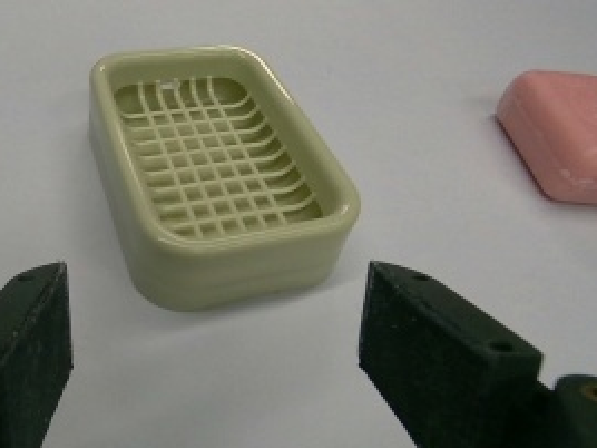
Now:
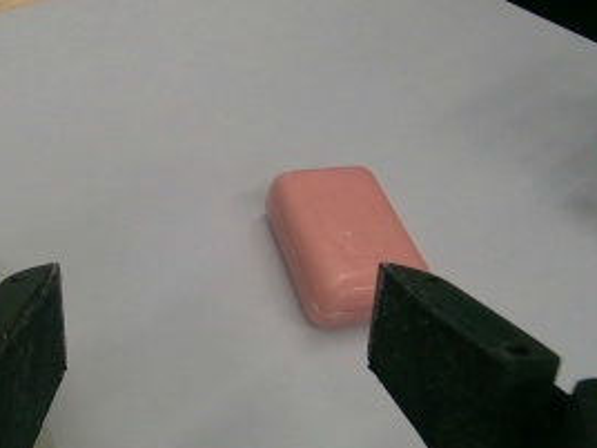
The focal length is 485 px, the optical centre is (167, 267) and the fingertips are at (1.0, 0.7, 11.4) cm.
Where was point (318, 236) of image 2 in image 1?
[570, 118]
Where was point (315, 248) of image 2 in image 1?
[566, 126]
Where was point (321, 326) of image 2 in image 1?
[558, 199]
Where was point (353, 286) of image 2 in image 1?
out of view
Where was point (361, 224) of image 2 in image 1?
out of view
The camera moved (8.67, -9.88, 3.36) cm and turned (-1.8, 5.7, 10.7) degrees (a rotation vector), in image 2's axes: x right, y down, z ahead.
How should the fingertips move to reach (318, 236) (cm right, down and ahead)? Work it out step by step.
Match in image 1: (570, 118)
Lens distortion: small
With the camera's turn undone = (570, 118) rotated by (1.8, -5.7, -10.7) degrees = (466, 48)
Disparity in y = 48 − 236 = -188 px
Pixels from centre = 48 − 267 = -219 px
Depth = (focal length × move down − pixels from centre × move ahead) ÷ disparity = (485 × (-9.88) − (-219) × 3.36) ÷ (-188) = (-4791.8 − (-735.84)) ÷ (-188) = -4055.96 ÷ (-188) = 21.6 cm
Right of the camera = (x − centre x) × depth ÷ focal length = (318 − 167) × 21.6 ÷ 485 = 6.7 cm
Down from the camera = (y − centre y) × depth ÷ focal length = (236 − 267) × 21.6 ÷ 485 = -1.4 cm
From the fingertips = (right, down, depth) − fingertips = (6.7, -1.4, 21.6) − (1.0, 0.7, 11.4) = (5.7, -2.1, 10.2) cm
Is that point where the fingertips would close? no
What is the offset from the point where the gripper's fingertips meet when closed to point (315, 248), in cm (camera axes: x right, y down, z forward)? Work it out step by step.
Match in image 1: (566, 126)
Lens distortion: small
With the camera's turn undone = (566, 126) rotated by (1.8, -5.7, -10.7) degrees = (464, 56)
Disparity in y = 56 − 248 = -192 px
Pixels from centre = 56 − 267 = -211 px
Depth = (focal length × move down − pixels from centre × move ahead) ÷ disparity = (485 × (-9.88) − (-211) × 3.36) ÷ (-192) = (-4791.8 − (-708.96)) ÷ (-192) = -4082.84 ÷ (-192) = 21.3 cm
Right of the camera = (x − centre x) × depth ÷ focal length = (315 − 167) × 21.3 ÷ 485 = 6.5 cm
Down from the camera = (y − centre y) × depth ÷ focal length = (248 − 267) × 21.3 ÷ 485 = -0.8 cm
From the fingertips = (right, down, depth) − fingertips = (6.5, -0.8, 21.3) − (1.0, 0.7, 11.4) = (5.5, -1.5, 9.9) cm
Is that point where the fingertips would close? no
